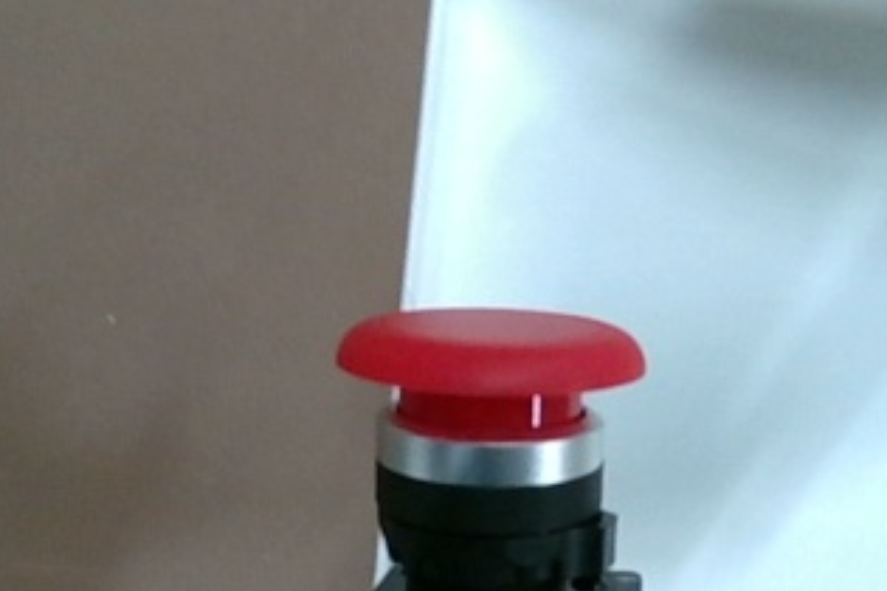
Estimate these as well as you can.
max dimension of the red button at 480,375 (inches) = 1.5
the red button at 480,375 depth (inches) = 5.2
